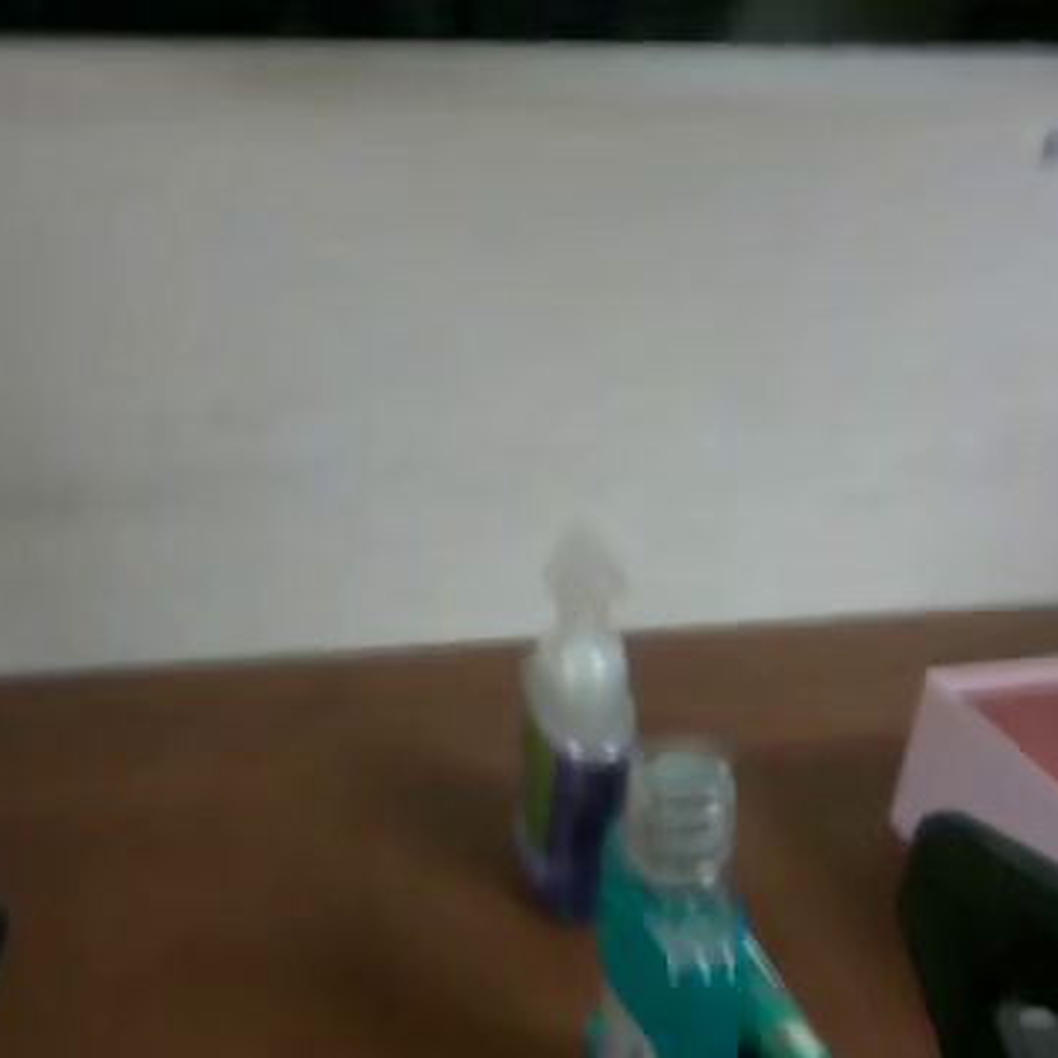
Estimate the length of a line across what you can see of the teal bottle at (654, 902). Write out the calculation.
Physical span ≈ 4.2 cm
Edges: (598, 901), (736, 904)
Span in the image = √((736 - 598)² + (904 - 901)²) = 138 px
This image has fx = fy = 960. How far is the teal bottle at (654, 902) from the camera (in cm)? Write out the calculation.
Distance = focal length × physical span / span in the image = 960 × 4.2 / 138 = 29.2 cm
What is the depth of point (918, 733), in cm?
49.0
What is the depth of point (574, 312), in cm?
60.4
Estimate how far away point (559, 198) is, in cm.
57.5
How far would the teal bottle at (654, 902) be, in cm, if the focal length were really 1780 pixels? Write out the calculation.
Distance = focal length × physical span / span in the image = 1780 × 4.2 / 138 = 54.2 cm
